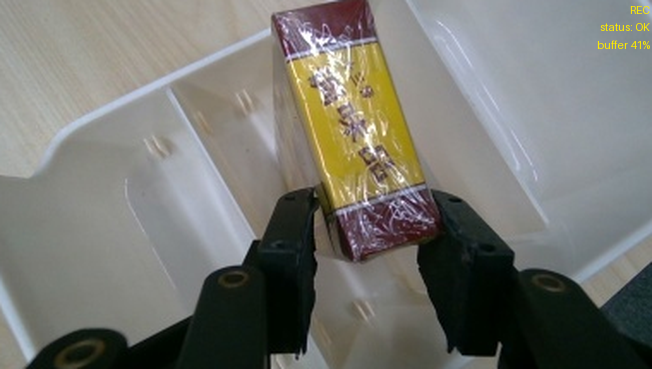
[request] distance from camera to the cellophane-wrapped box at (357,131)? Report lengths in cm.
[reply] around 8.1 centimeters
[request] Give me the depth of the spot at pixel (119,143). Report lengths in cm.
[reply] around 17.5 centimeters
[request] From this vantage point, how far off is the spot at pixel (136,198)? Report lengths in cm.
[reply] around 19.1 centimeters
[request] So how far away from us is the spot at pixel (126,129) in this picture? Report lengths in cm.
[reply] around 16.8 centimeters
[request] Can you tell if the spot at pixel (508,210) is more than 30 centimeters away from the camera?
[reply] no
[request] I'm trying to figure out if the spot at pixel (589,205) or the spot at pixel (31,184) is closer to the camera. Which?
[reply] the spot at pixel (31,184)
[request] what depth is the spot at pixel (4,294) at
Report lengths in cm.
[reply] around 10.0 centimeters
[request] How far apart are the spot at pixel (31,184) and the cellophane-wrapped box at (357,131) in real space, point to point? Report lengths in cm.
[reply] around 12.6 centimeters
